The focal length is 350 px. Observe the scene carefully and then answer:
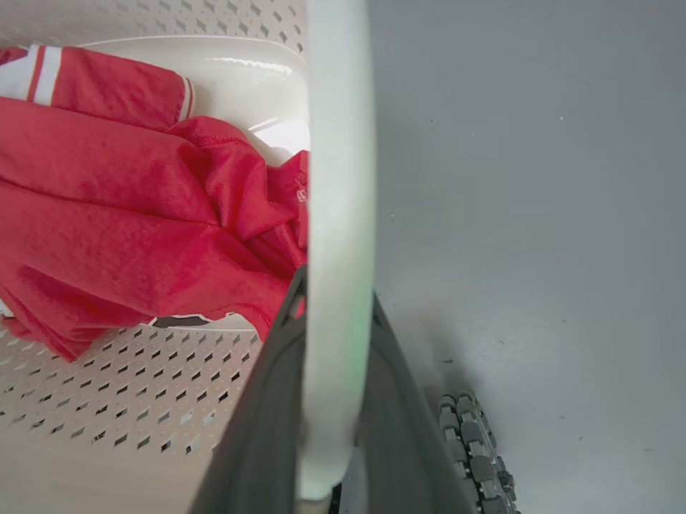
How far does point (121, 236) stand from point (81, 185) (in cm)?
3.6

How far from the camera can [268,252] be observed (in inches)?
8.33

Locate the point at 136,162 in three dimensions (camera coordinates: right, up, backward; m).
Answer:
(-0.113, 0.052, -0.185)

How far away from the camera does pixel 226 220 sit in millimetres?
203

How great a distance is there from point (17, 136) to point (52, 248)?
6.4cm

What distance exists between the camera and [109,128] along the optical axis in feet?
0.597

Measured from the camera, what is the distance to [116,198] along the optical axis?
7.30 inches

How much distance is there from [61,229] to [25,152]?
0.047 meters

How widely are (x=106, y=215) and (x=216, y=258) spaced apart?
0.061m

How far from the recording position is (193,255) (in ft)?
0.626

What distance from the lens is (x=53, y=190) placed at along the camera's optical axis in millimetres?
177

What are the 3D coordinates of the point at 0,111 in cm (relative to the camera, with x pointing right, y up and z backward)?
(-18.6, 7.9, -17.3)

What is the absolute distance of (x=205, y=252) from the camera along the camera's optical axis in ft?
0.629

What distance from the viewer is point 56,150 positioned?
0.575 ft

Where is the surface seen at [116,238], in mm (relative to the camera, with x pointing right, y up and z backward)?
(-120, 10, -179)

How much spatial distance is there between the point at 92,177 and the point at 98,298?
75 millimetres

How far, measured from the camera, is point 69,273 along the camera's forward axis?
0.180m
